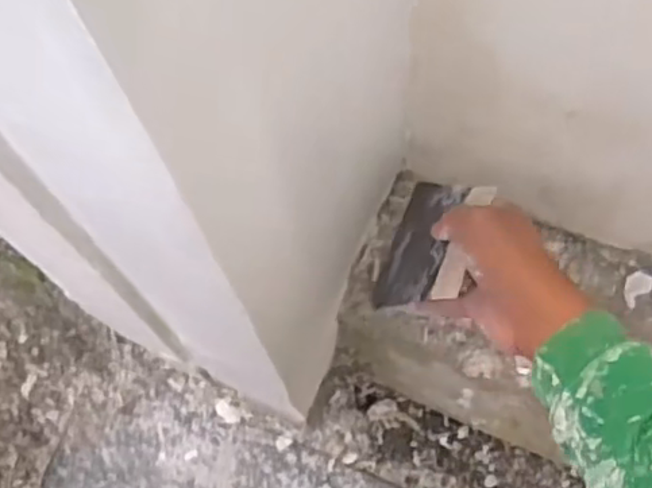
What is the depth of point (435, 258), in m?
0.545
